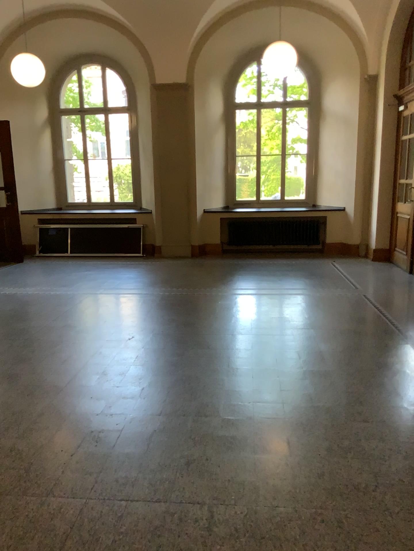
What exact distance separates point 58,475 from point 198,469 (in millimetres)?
721

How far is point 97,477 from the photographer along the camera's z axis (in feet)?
7.65

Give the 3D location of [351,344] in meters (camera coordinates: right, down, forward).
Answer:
(1.30, 0.67, 4.10)

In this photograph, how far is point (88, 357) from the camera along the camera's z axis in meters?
3.93

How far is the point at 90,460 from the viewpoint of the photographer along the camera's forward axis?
2.47 metres

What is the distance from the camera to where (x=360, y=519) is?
79.6 inches

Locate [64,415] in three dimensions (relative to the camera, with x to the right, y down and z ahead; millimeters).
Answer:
(-914, 946, 2957)

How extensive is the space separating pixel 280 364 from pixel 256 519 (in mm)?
1769

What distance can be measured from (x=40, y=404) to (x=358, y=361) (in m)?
2.44

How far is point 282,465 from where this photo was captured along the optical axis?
7.91 ft

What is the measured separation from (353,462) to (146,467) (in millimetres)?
1090

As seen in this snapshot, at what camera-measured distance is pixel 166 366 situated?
12.3 feet

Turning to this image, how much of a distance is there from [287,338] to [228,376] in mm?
1011

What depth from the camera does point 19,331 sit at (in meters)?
4.63

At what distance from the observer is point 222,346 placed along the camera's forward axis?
4156 millimetres

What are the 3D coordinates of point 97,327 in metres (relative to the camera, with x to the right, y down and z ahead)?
(-1.13, 0.60, 4.75)

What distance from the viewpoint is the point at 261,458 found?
2.47m
